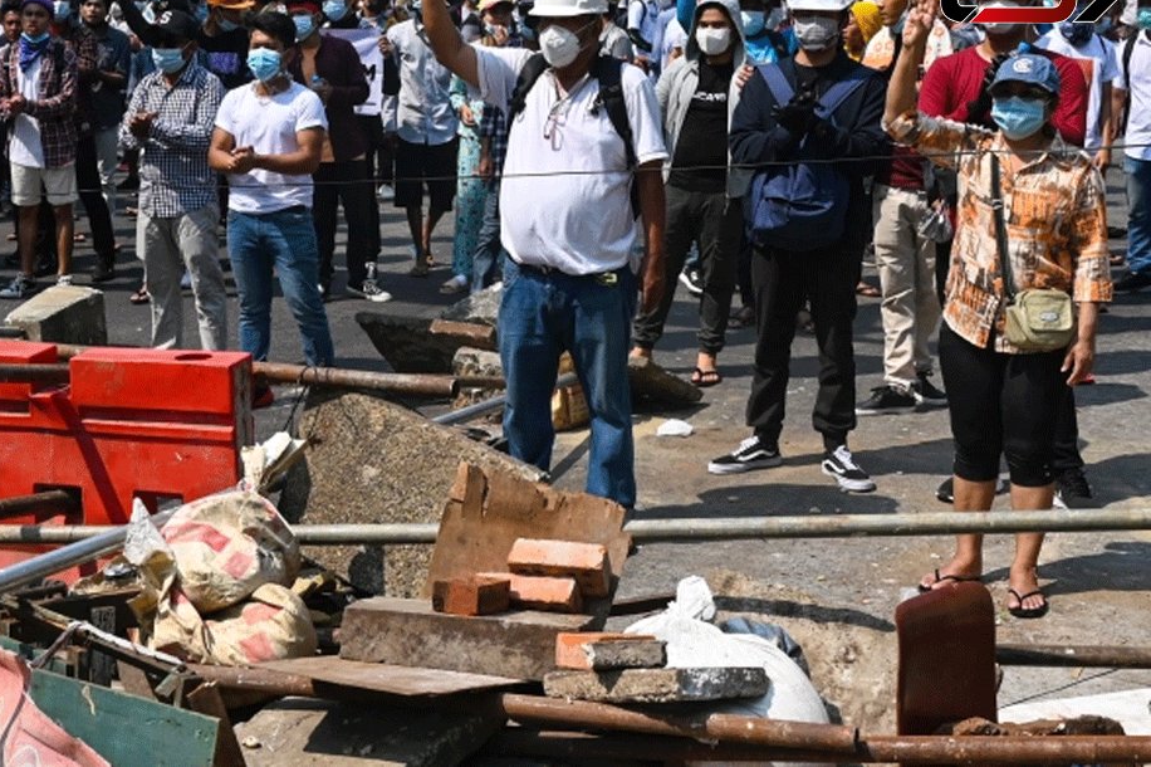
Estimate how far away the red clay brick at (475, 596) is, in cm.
474.6
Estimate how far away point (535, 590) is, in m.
4.81
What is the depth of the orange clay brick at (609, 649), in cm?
438.3
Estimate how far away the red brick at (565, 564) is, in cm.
488.3
